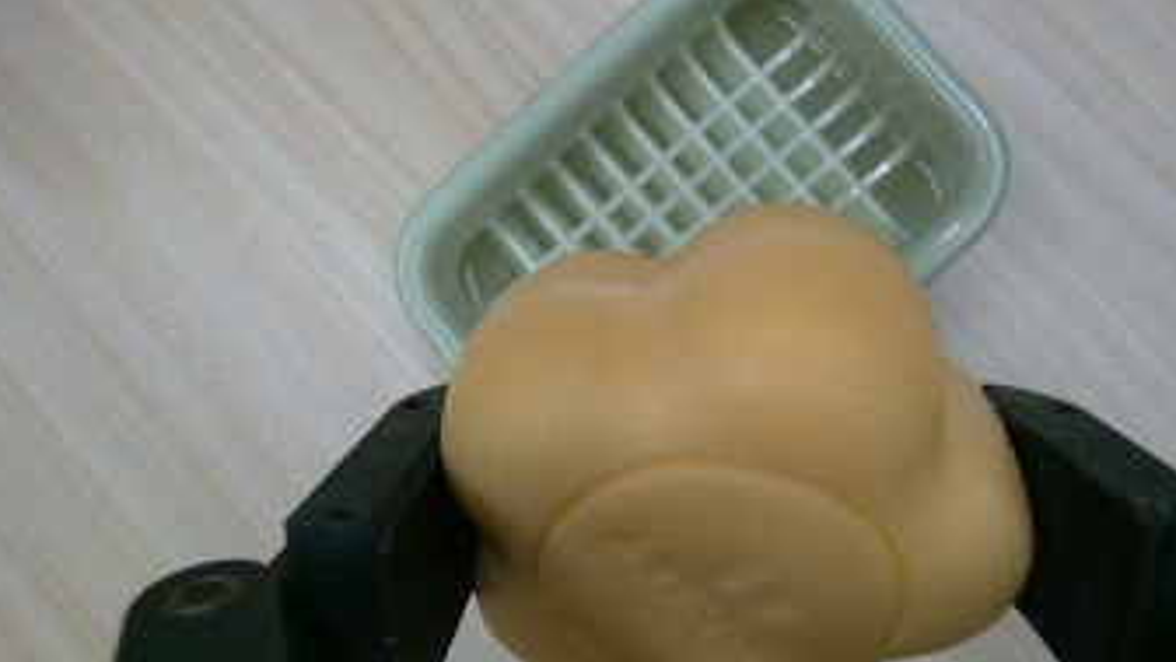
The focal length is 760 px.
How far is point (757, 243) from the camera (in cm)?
7.2
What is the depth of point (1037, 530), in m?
0.084
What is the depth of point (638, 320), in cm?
7.3
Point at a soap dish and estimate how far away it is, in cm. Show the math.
Location: (764, 89)
Opposite edges: (442, 184), (970, 94)
Apparent size = sqrt((970 - 442)^2 + (184 - 94)^2) = 536 px
Physical size: about 11.4 cm
Depth = focal length * physical size / apparent size = 760 * 11.4 / 536 = 16.2 cm
